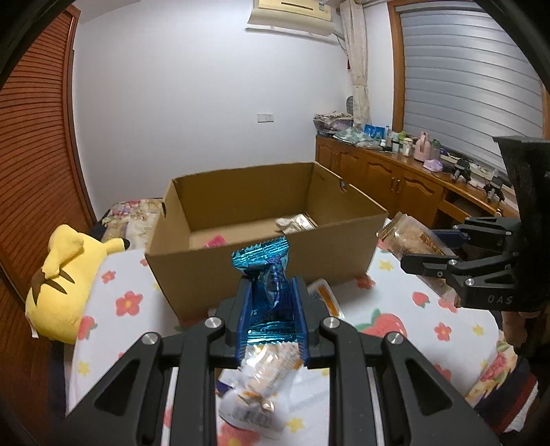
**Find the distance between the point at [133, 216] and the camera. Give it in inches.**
Around 39.6in

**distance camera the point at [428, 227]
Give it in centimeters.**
Around 112.2cm

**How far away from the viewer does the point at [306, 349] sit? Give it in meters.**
Around 0.070m

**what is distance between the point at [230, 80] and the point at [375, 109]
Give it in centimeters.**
Around 144.6cm

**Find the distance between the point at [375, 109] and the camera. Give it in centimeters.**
Around 170.2cm

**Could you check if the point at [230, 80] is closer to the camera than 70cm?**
Nope

